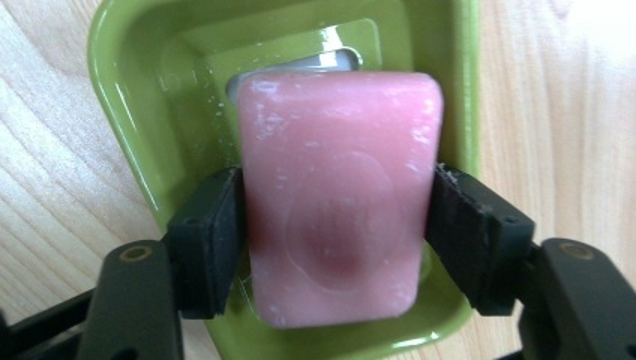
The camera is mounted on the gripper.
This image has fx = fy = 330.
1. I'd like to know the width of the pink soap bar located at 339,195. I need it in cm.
4.5
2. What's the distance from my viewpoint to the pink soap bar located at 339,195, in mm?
78
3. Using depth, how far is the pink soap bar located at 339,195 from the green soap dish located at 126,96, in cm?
5.3
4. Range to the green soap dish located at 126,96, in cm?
7.3
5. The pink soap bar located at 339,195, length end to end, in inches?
2.6
